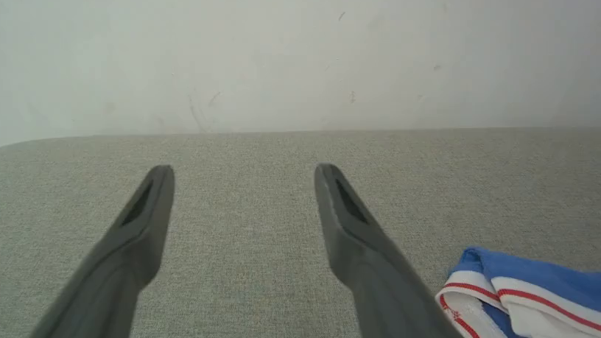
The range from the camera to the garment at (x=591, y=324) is 0.232 m.
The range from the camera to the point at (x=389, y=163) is 0.404 m.
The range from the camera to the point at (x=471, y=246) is 0.297 m.
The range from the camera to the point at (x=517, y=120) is 0.638 m.
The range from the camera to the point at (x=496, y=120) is 0.636 m.
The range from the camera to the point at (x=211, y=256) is 0.283 m.
